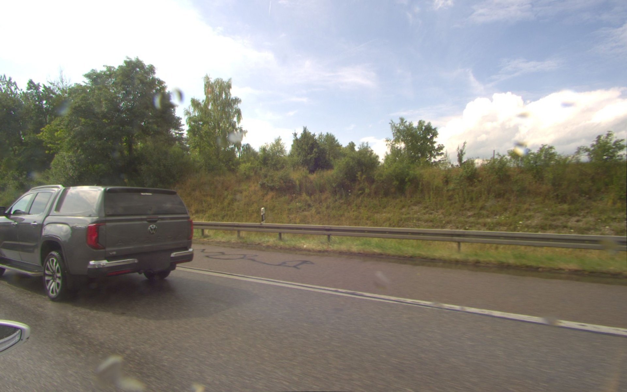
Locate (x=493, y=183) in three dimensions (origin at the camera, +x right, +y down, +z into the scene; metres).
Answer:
(8.54, -0.83, 15.24)

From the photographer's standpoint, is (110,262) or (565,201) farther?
(565,201)

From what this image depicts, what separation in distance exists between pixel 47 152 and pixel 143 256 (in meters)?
43.1

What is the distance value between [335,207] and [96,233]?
46.2ft

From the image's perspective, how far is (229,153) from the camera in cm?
4902

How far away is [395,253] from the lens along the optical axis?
900cm

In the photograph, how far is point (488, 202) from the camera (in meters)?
14.7

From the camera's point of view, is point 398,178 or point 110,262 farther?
point 398,178

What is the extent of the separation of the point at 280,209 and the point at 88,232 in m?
15.0

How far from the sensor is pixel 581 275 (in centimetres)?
675

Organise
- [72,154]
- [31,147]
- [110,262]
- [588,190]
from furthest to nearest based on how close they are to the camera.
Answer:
1. [31,147]
2. [72,154]
3. [588,190]
4. [110,262]

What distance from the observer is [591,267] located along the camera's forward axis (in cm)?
686

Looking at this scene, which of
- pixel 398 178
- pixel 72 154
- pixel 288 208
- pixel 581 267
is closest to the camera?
pixel 581 267

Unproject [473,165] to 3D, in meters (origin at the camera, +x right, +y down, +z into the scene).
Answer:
(8.65, -1.91, 17.38)

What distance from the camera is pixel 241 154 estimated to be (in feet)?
168

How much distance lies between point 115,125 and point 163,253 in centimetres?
2816

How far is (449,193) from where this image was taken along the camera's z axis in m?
16.2

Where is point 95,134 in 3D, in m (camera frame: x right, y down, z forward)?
(-16.70, -4.93, 24.52)

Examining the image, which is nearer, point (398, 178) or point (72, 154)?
point (398, 178)

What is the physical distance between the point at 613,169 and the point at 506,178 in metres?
3.95

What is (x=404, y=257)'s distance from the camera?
8.72m

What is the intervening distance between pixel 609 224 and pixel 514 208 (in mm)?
3075

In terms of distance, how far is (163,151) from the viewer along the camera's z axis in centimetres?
2540
